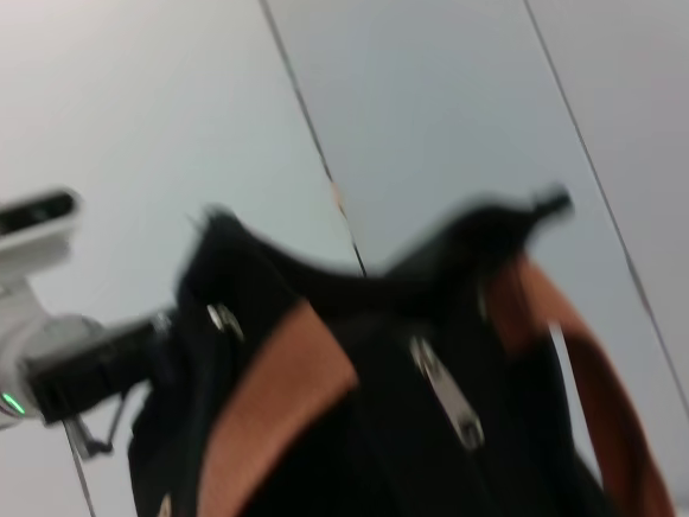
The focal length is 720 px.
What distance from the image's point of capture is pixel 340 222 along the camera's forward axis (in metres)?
1.027

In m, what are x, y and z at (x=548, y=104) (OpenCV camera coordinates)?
(0.196, -0.148, 0.691)

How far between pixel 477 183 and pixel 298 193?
11.61 inches

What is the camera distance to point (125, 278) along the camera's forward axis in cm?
85.8

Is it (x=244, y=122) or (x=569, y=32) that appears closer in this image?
(x=569, y=32)

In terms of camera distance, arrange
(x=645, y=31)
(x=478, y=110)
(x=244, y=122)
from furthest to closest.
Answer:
(x=244, y=122) > (x=478, y=110) > (x=645, y=31)

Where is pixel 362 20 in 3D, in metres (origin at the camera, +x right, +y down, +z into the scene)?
(0.022, -0.292, 0.885)

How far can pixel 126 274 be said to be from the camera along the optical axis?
2.822ft

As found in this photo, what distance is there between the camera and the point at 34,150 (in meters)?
0.837

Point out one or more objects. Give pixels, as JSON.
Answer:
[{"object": "zipper", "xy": [447, 399]}]

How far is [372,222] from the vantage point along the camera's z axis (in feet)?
3.200

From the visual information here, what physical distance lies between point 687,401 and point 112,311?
0.619 m

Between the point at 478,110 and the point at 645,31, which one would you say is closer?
the point at 645,31

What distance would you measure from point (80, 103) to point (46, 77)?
0.150 ft

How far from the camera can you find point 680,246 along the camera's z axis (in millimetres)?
623

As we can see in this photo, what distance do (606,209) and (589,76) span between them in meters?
0.122

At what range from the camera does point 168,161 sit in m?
0.917

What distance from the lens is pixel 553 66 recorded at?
2.195ft
